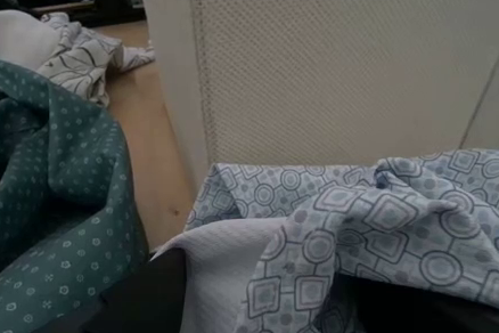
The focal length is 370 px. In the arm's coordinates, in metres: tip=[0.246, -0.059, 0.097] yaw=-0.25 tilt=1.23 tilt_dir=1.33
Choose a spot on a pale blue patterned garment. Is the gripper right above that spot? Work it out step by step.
Pale blue patterned garment: pixel (463, 224)
Where the gripper would land: (271, 261)
Error right in the image ≈ 0.033 m
Error up in the image ≈ -0.023 m (measured in the arm's xy plane; from this camera angle, the point appears above the landing spot)
Image right, in the arm's axes = (cos(yaw), sin(yaw)) = (cos(-0.25), sin(-0.25)) = (0.969, -0.247)
Image up, in the arm's axes = (-sin(yaw), cos(yaw)) = (0.247, 0.969)
Move = error right * image right + error up * image up = 0.033 * (0.969, -0.247) + (-0.023) * (0.247, 0.969) = (0.026, -0.030) m
Target = tip + move = (0.246, -0.059) + (0.026, -0.030) = (0.272, -0.089) m
Length of the move = sqrt(0.026^2 + (-0.030)^2) = 0.040 m
Lined up (within 0.02 m)? 0.040 >= 0.02, so no
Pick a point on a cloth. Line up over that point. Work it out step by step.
Cloth: pixel (5, 229)
Where the gripper would land: (271, 261)
Error right in the image ≈ -0.129 m
Error up in the image ≈ 0.059 m
Image right, in the arm's axes = (cos(yaw), sin(yaw)) = (cos(-0.25), sin(-0.25)) = (0.969, -0.247)
Image up, in the arm's axes = (-sin(yaw), cos(yaw)) = (0.247, 0.969)
Move = error right * image right + error up * image up = -0.129 * (0.969, -0.247) + 0.059 * (0.247, 0.969) = (-0.110, 0.089) m
Target = tip + move = (0.246, -0.059) + (-0.110, 0.089) = (0.136, 0.030) m
Length of the move = sqrt((-0.110)^2 + 0.089^2) = 0.141 m
Lined up before the move (within 0.02 m)? 0.141 >= 0.02, so no
